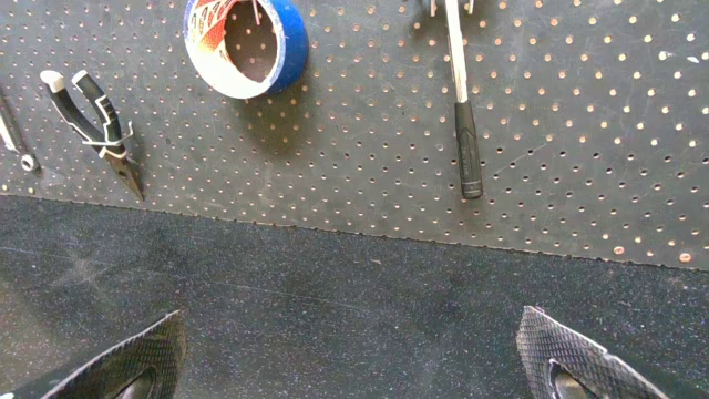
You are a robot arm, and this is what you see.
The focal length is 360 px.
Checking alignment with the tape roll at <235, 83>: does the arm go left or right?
I'm going with left.
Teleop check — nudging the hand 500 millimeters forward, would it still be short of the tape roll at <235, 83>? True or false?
False.
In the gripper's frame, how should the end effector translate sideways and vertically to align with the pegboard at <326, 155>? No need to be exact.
To line the gripper up with the pegboard at <326, 155> in its own frame, it should move 3 centimeters to the left and 6 centimeters down.
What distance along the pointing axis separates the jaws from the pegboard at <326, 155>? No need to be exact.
The pegboard at <326, 155> is 28 centimeters ahead.
